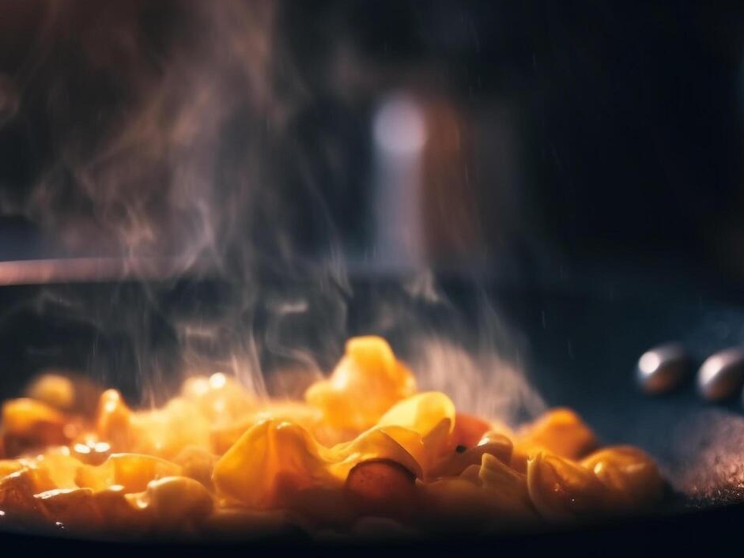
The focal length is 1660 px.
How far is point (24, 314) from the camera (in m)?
0.465
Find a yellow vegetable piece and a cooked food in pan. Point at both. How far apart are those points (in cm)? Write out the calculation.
Yellow vegetable piece: pixel (592, 483), depth ≈ 34.6 cm
Cooked food in pan: pixel (251, 458), depth ≈ 33.0 cm
Difference across the image ≈ 7.0 cm
Depth difference = 34.6 - 33.0 = 1.6 cm
Total distance = √(difference across the image² + depth difference²) = √(7.0² + 1.6²) = 7.2 cm
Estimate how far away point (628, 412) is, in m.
0.453
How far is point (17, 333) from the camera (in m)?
0.465
